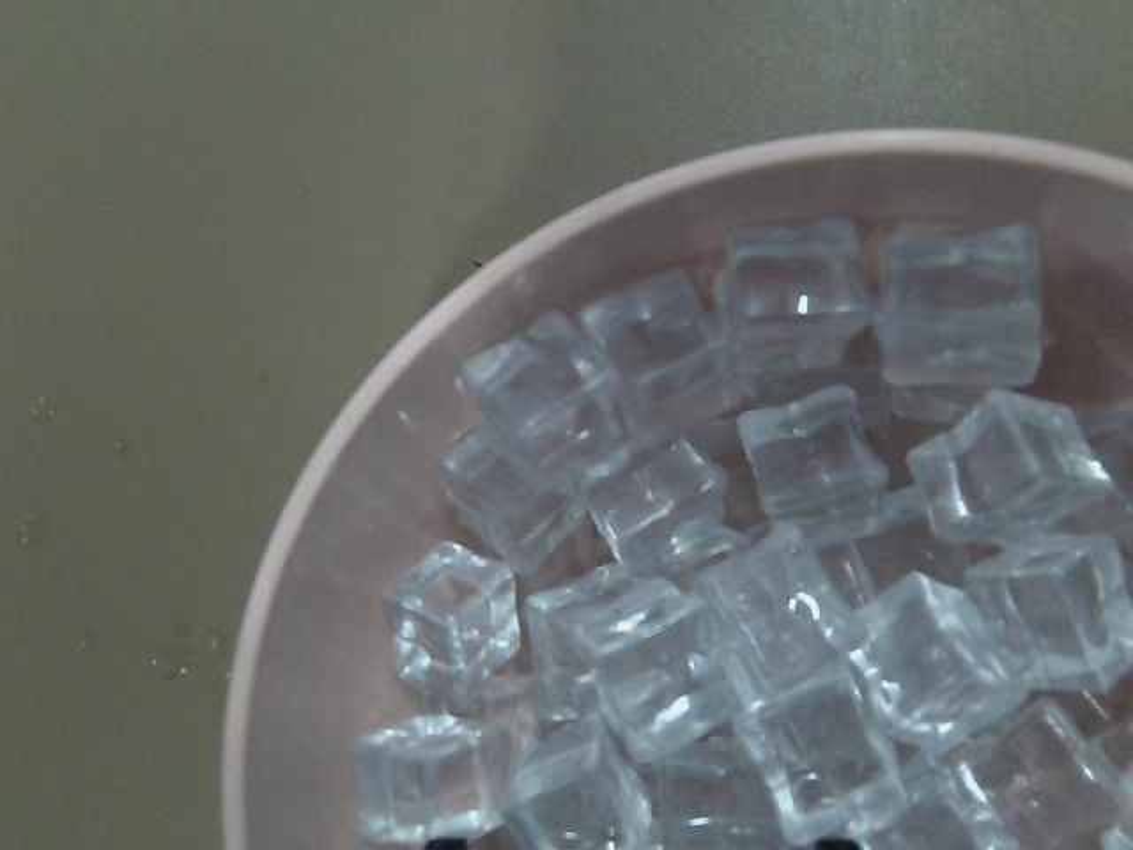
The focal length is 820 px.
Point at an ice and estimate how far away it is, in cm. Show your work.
Location: (431, 774)
Opposite edges: (356, 780), (507, 780)
Size in pixels = 507 - 356 = 151 px
Actual size ~ 2.9 cm
Depth = focal length * actual size / size in pixels = 820 * 2.9 / 151 = 15.7 cm
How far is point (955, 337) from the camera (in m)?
0.138
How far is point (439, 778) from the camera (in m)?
0.156
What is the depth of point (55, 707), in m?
0.244
